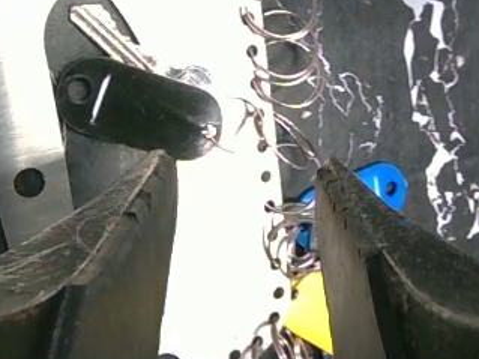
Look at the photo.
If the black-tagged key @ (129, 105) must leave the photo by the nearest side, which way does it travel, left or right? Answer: left
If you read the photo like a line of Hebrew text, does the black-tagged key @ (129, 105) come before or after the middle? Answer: after
